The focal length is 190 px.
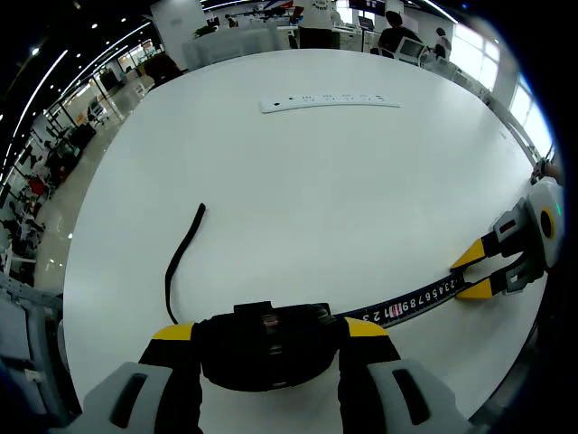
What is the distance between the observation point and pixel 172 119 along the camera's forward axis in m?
0.338

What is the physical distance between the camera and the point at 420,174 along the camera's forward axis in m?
0.203

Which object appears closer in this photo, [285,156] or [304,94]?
[285,156]

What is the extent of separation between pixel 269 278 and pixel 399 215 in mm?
157

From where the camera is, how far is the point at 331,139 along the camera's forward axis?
0.790ft

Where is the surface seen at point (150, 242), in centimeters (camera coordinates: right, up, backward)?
(-16.2, -1.7, -20.5)

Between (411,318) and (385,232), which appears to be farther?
(385,232)

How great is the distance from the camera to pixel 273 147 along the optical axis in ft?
0.800

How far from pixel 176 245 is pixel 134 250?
0.077m

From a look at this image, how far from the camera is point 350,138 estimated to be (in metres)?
0.239

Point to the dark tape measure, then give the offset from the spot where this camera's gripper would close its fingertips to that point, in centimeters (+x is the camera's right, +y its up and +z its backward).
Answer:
[262,347], offset (-1.0, 0.5, 4.1)

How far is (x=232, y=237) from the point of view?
0.194m

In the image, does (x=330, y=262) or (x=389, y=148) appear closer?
(x=330, y=262)

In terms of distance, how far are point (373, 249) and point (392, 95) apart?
40.0 cm

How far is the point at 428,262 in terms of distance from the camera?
0.156m

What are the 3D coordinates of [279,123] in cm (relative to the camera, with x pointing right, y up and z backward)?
(0.3, 16.7, -26.9)

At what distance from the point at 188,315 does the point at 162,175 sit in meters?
0.214

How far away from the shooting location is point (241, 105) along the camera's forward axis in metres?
0.313
